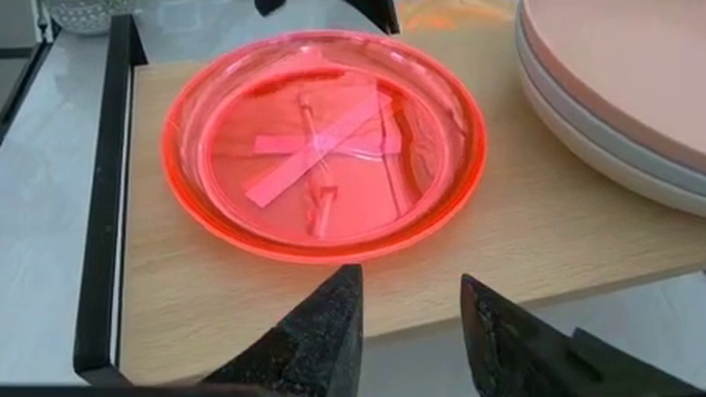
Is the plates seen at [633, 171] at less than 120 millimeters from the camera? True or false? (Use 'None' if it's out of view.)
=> false
